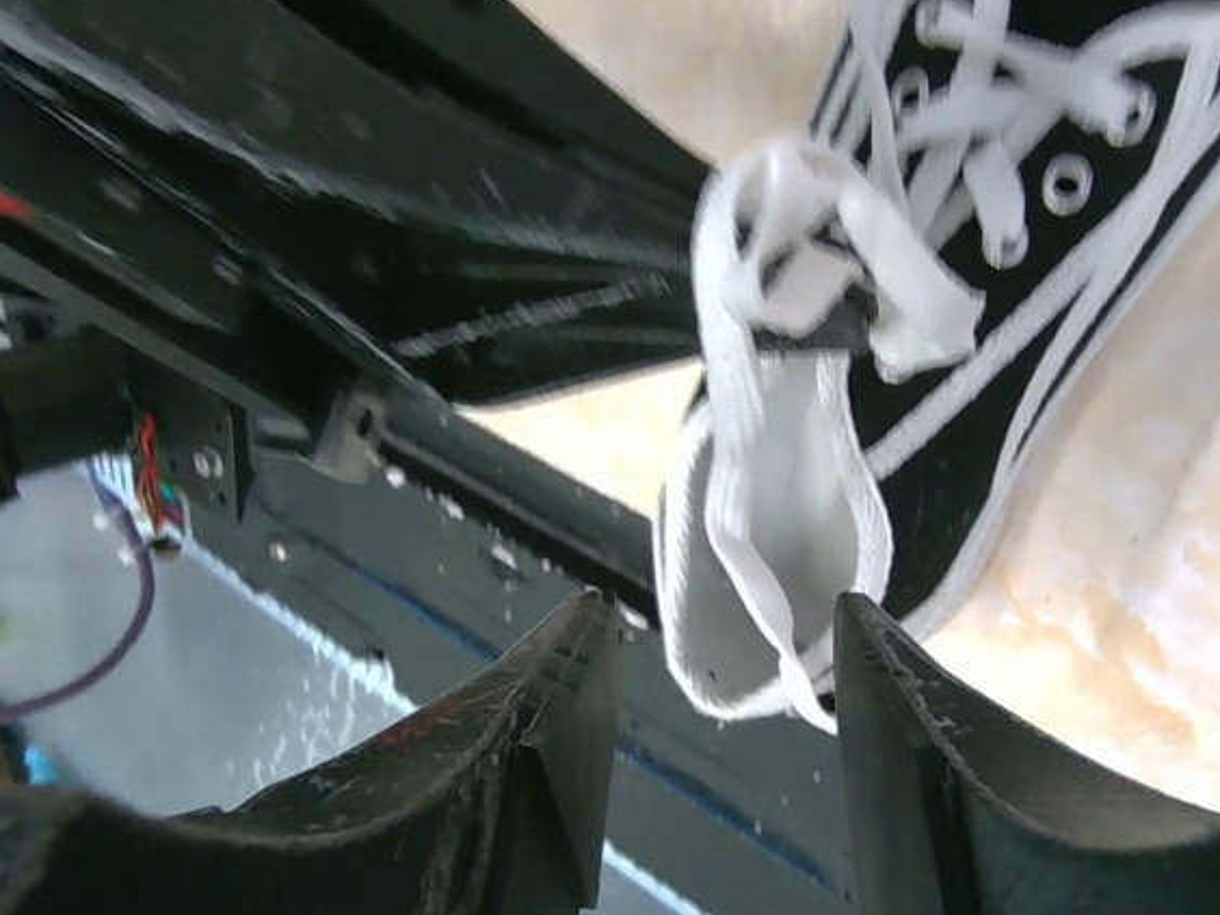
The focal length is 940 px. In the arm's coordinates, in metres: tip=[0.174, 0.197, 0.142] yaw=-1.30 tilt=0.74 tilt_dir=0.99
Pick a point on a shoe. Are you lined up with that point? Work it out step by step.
Shoe: pixel (1065, 87)
Where the gripper would land, going straight down: (854, 507)
Gap right in the image ≈ 0.029 m
Gap up in the image ≈ 0.080 m
Image right, in the arm's axes = (cos(yaw), sin(yaw)) = (cos(-1.30), sin(-1.30)) = (0.267, -0.964)
Image up, in the arm's axes = (-sin(yaw), cos(yaw)) = (0.964, 0.267)
Move = gap right × image right + gap up × image up = 0.029 × (0.267, -0.964) + 0.080 × (0.964, 0.267) = (0.085, -0.007) m
New position = tip + move = (0.174, 0.197) + (0.085, -0.007) = (0.259, 0.190) m
Length of the move = √(0.085² + (-0.007)²) = 0.085 m
Lined up (within 0.02 m)? 0.085 ≥ 0.02, so no
